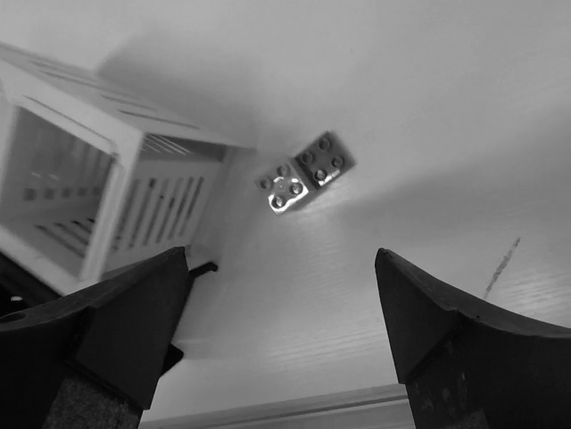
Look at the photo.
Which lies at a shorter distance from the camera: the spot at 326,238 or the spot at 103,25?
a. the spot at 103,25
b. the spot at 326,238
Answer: b
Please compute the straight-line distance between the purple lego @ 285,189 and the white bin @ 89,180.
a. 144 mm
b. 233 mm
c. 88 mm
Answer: a
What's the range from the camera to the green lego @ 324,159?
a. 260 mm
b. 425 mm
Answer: a
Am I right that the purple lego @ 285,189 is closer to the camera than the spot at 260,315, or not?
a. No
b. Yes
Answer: b
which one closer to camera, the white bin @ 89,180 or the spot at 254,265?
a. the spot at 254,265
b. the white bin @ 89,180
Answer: b
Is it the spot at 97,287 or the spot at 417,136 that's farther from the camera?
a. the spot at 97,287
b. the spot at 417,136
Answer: b
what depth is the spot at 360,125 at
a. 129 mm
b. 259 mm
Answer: b
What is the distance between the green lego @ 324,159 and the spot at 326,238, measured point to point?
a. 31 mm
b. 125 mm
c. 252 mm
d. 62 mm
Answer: d
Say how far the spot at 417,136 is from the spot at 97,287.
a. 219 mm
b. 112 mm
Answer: a
